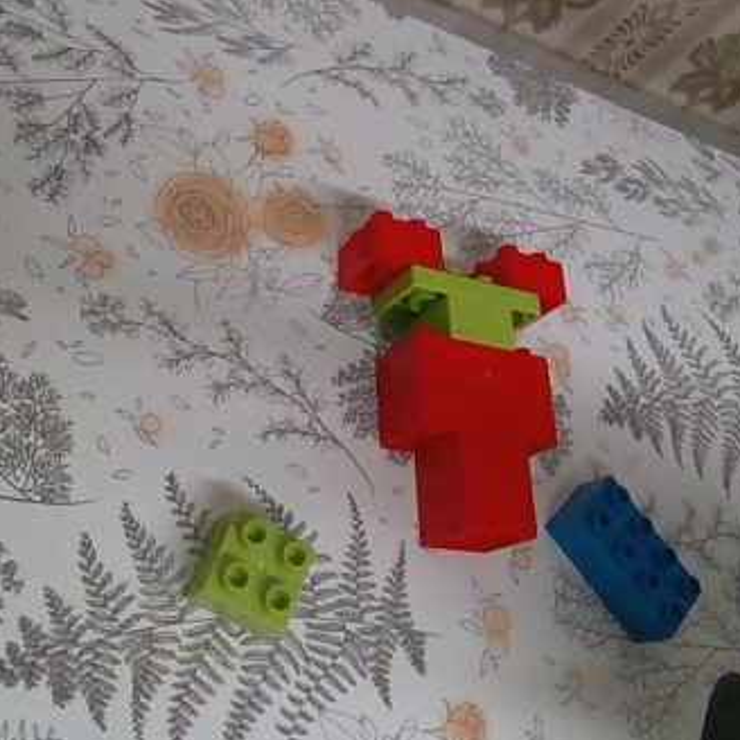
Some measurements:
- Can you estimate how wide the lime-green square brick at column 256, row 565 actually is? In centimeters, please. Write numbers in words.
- Three centimetres
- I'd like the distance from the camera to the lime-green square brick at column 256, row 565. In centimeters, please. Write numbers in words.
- Twenty-nine centimetres
